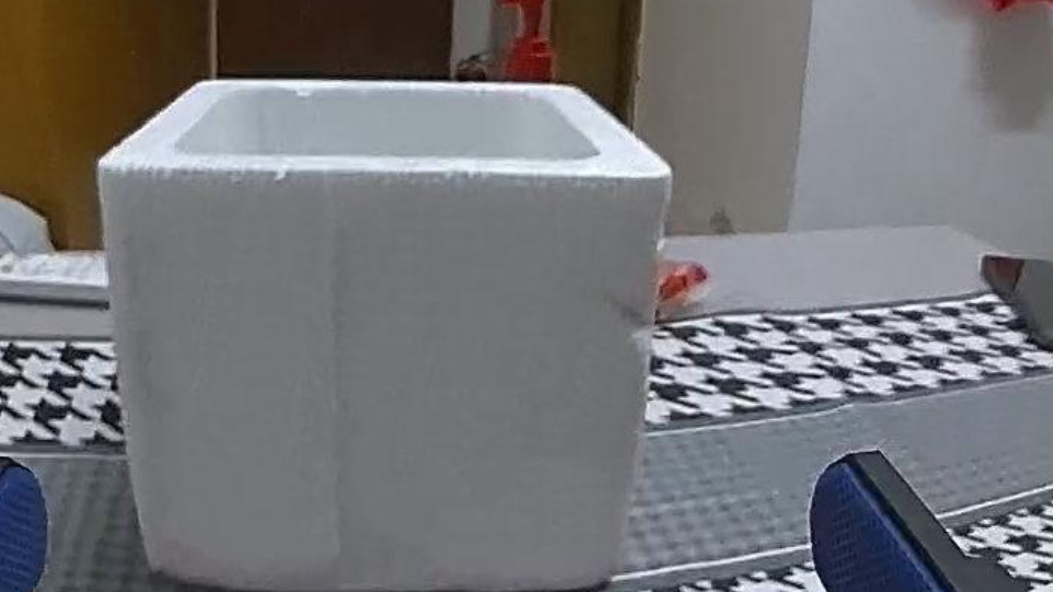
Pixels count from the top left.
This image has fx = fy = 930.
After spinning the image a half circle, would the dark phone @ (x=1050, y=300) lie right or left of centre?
Left

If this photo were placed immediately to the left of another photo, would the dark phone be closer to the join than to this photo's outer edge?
Yes

